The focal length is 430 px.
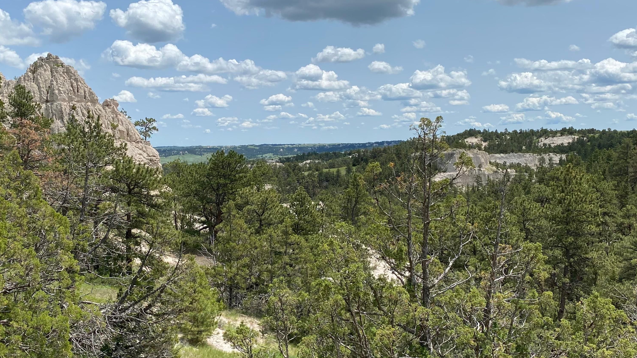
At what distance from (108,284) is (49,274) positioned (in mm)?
5883

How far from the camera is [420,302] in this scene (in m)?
5.33

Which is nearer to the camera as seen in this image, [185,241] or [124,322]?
[124,322]

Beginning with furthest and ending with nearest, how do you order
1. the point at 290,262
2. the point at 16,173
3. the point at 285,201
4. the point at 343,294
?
the point at 285,201, the point at 290,262, the point at 16,173, the point at 343,294

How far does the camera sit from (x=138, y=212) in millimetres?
21760

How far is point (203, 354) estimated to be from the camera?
1576cm

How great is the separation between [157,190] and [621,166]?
65.2 metres

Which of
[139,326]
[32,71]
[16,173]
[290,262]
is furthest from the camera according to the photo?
[32,71]

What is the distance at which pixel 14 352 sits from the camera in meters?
7.39

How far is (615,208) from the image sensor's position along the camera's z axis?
3935 centimetres

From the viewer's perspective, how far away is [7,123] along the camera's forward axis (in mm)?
37258

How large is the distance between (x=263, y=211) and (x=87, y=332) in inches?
812

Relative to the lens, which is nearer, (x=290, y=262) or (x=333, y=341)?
(x=333, y=341)

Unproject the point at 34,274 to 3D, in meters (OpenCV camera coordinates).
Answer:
(-5.43, 1.84, 7.90)

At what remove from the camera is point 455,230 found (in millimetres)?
6824

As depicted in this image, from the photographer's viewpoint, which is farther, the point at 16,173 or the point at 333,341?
the point at 16,173

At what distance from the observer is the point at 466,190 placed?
2455 inches

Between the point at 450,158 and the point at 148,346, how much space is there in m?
9.14

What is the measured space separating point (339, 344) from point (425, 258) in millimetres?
1651

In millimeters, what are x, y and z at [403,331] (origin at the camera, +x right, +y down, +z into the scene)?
(947, 1710, 4708)

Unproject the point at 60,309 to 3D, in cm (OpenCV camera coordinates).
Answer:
(-508, 258, 809)

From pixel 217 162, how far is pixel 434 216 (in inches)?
1118

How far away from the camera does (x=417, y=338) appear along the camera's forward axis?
4.77 meters
